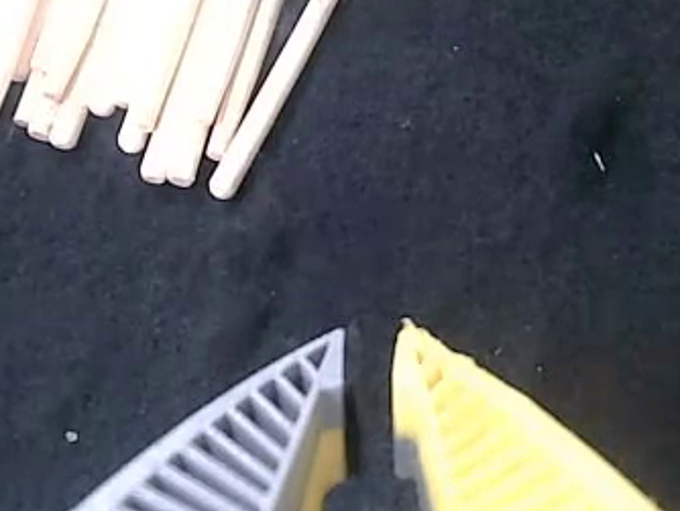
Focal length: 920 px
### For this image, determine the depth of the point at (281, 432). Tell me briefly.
Around 10.9 centimetres.

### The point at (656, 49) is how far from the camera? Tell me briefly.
Approximately 18.2 centimetres.

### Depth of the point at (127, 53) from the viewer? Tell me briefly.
I'd estimate 20.6 centimetres.

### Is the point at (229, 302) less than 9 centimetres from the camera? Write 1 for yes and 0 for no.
0

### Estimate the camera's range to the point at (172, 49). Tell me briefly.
Close to 20.4 centimetres.

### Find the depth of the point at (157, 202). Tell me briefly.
Approximately 19.4 centimetres.

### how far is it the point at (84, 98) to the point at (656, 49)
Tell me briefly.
12.2 centimetres

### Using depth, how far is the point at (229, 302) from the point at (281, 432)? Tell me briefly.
Around 7.7 centimetres.

